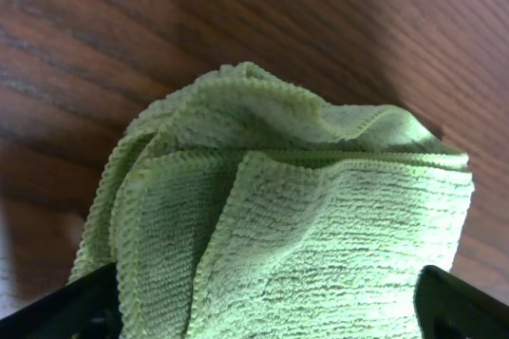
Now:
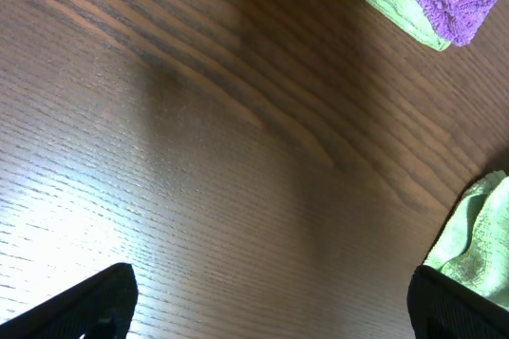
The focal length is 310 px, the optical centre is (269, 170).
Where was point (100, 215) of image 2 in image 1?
out of view
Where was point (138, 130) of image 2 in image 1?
out of view
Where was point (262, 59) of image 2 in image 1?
out of view
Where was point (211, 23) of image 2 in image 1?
out of view
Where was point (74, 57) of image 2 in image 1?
out of view
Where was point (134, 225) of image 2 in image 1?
out of view
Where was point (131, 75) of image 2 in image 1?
out of view
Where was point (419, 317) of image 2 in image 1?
on the gripper
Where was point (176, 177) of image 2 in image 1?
out of view
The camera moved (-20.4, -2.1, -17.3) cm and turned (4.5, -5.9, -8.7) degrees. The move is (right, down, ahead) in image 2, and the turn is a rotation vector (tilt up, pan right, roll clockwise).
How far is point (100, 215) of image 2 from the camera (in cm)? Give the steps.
Same point in image 1: out of view, so can't triangulate
Estimated depth ≈ 17.6 cm
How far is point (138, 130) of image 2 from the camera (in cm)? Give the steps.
Same point in image 1: out of view, so can't triangulate
Estimated depth ≈ 17.5 cm
